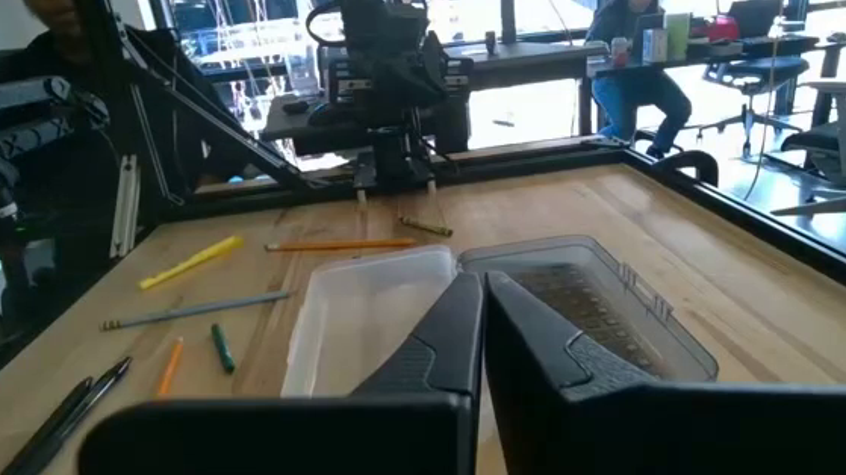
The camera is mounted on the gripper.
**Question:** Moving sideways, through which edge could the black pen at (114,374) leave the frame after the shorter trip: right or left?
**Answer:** Left

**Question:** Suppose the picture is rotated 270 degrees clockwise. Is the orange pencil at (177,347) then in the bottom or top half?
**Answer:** Bottom

